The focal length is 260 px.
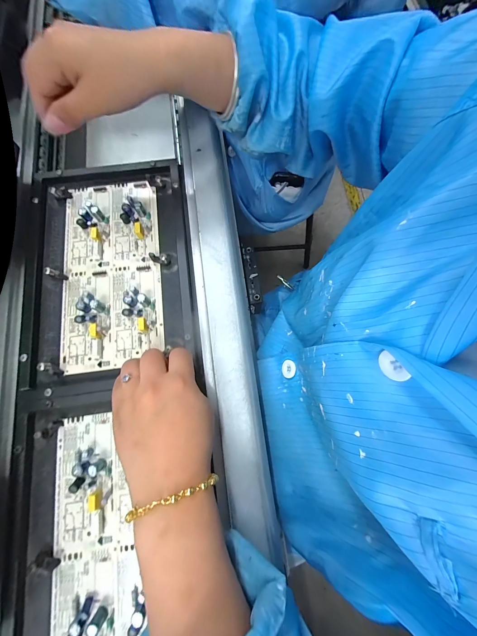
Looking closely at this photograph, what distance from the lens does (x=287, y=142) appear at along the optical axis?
0.257 m

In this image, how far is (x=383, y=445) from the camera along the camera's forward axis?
14.5cm

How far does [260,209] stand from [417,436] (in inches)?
23.28

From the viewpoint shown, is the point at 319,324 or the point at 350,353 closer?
the point at 350,353

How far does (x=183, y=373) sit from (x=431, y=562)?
168 mm

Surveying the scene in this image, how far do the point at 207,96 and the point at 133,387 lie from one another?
26.2 cm

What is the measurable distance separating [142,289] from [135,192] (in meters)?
0.125

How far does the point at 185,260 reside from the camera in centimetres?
28.0

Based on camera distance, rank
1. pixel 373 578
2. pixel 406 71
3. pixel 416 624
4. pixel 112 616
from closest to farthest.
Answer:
1. pixel 416 624
2. pixel 373 578
3. pixel 406 71
4. pixel 112 616

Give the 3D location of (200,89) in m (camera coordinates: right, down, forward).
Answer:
(-0.034, -0.201, 0.225)

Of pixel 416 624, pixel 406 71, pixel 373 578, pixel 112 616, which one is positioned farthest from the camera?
pixel 112 616

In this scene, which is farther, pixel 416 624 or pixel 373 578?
pixel 373 578

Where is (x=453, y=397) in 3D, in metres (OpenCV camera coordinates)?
(0.101, 0.038, 0.120)

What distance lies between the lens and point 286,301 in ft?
1.139

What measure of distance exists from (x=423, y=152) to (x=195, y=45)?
195 millimetres

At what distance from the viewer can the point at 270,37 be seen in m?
0.208

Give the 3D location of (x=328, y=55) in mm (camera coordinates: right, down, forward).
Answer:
(80, -232, 226)

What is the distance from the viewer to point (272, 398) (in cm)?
29.5

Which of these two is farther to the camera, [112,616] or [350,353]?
[112,616]

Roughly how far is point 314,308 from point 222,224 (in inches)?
5.44

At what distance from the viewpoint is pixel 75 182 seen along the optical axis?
1.006ft

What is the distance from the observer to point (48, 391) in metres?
0.240

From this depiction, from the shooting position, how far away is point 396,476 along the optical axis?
135 mm
